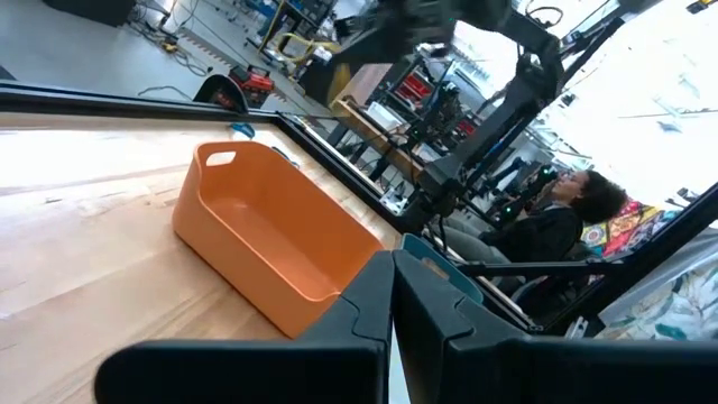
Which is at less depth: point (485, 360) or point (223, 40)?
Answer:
Point (485, 360)
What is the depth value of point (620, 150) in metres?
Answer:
Approximately 3.94 meters
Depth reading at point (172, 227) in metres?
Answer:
Approximately 0.34 meters
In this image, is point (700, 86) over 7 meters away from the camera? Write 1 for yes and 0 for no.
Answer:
0
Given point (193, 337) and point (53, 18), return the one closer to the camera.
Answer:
Point (193, 337)
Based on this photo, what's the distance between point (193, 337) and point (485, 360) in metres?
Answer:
Approximately 0.27 meters
